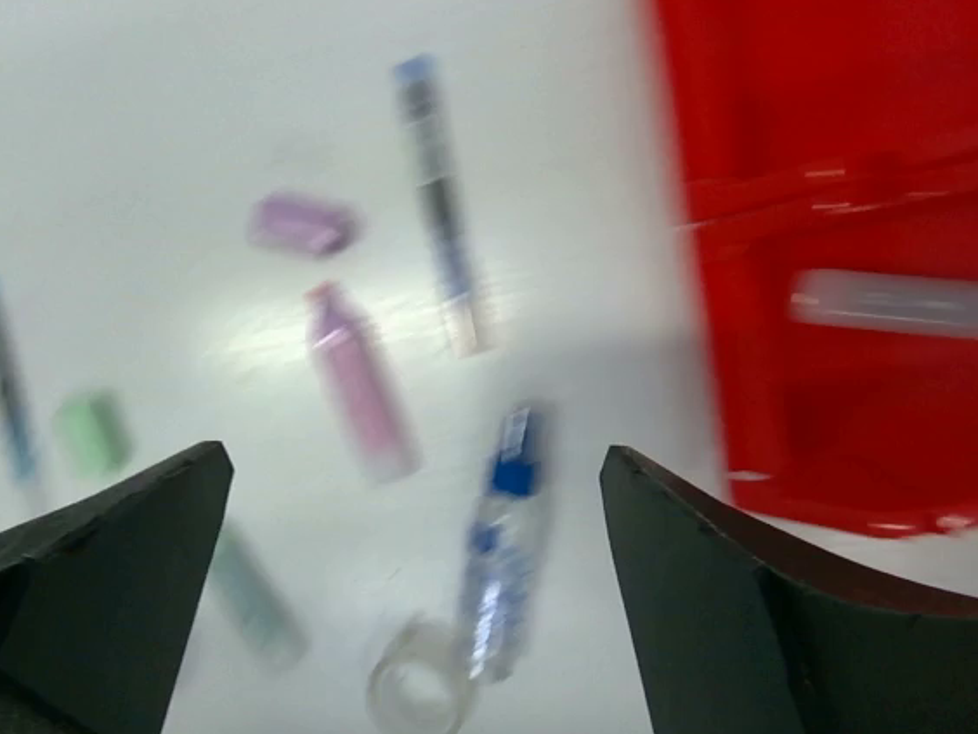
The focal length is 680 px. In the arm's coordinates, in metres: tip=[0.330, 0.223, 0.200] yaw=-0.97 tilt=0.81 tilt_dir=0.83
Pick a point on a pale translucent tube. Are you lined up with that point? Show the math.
Pale translucent tube: pixel (883, 301)
Where the gripper would land if lowered vertically: (521, 379)
Gap right in the image ≈ 0.151 m
Gap up in the image ≈ 0.037 m
Image right, in the arm's axes = (cos(yaw), sin(yaw)) = (cos(-0.97), sin(-0.97)) = (0.565, -0.825)
Image up, in the arm's axes = (-sin(yaw), cos(yaw)) = (0.825, 0.565)
Move = gap right × image right + gap up × image up = 0.151 × (0.565, -0.825) + 0.037 × (0.825, 0.565) = (0.116, -0.104) m
Goal = tip + move = (0.330, 0.223) + (0.116, -0.104) = (0.446, 0.119) m
Distance to move = √(0.116² + (-0.104)²) = 0.156 m
Lined up (within 0.02 m)? 0.156 ≥ 0.02, so no
